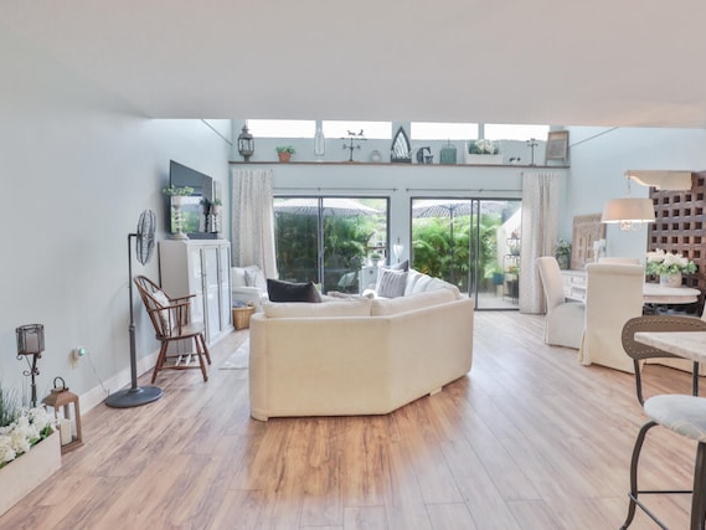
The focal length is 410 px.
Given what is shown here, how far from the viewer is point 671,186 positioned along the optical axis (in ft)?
14.4

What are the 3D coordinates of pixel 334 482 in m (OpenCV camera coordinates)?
(-0.09, 1.13, 2.15)

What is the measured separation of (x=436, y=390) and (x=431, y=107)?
242 cm

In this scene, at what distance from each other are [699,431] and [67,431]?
3.14m

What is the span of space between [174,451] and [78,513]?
60 cm

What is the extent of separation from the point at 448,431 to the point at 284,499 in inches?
46.6

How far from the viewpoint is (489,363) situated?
13.8ft

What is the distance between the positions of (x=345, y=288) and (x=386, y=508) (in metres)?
5.30

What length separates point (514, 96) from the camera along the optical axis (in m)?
3.33

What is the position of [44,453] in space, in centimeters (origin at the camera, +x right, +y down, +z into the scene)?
(-161, 98, 220)

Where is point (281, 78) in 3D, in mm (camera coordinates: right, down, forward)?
(-524, -1363, 3046)

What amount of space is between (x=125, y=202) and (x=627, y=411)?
4368mm

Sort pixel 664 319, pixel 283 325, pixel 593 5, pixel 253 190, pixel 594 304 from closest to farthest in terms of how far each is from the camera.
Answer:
pixel 664 319
pixel 593 5
pixel 283 325
pixel 594 304
pixel 253 190

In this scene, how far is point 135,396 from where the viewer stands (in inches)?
130

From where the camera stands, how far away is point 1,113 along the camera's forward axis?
2.35 m

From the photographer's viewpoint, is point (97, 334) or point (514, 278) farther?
point (514, 278)

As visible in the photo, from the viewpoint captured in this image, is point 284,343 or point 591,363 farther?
point 591,363

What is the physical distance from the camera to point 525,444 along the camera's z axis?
2521mm

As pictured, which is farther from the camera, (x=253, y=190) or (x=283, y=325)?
(x=253, y=190)

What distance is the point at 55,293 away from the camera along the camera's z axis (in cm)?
278

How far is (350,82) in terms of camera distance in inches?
122

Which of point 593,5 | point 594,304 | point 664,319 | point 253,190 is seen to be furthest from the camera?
point 253,190

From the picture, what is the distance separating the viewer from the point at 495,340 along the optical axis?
5.11m
